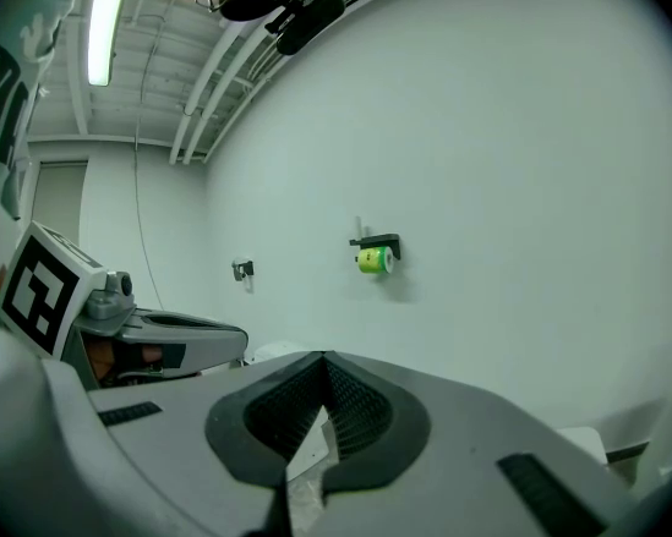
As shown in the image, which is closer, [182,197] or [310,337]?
[310,337]

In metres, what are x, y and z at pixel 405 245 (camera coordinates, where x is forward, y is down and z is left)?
(0.672, -0.086, -0.265)

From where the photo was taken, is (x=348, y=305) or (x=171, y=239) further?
(x=171, y=239)

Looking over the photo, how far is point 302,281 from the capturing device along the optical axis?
104.6 centimetres

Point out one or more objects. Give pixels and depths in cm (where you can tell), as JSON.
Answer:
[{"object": "lit strip light", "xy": [102, 26]}, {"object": "plain white wall", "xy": [523, 173]}, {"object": "small dark fitting", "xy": [242, 270], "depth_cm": 140.2}, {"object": "black holder", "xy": [378, 244]}]

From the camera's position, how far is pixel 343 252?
85.0 centimetres

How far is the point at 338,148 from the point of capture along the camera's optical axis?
0.780 metres

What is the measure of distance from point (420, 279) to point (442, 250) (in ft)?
0.438

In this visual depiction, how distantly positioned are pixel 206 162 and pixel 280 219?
80.43 inches

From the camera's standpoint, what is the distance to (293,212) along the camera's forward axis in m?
1.023

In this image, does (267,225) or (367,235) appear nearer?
(367,235)

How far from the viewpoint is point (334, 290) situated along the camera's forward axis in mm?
911

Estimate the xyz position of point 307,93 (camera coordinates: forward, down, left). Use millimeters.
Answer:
(830, -1051, 156)

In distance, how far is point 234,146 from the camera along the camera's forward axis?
144.1 cm

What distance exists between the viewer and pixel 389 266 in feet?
2.070

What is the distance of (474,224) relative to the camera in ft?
1.683

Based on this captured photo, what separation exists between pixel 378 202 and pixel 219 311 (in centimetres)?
233.8

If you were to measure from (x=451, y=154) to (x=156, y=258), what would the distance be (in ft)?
9.103
